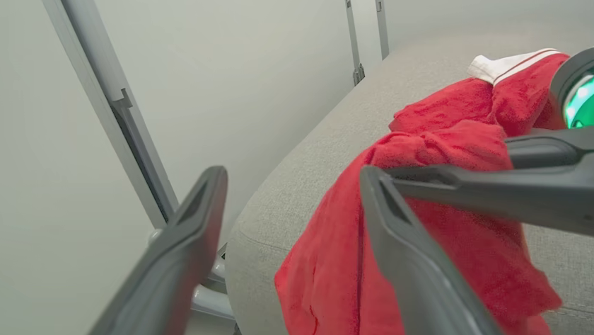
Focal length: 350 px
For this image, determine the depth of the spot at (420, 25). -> 1.306 meters
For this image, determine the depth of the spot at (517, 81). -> 0.304 meters
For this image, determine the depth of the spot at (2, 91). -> 0.445 meters
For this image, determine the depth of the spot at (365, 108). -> 0.631 meters
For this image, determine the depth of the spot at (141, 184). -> 0.642 meters
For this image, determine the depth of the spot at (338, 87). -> 1.372 meters
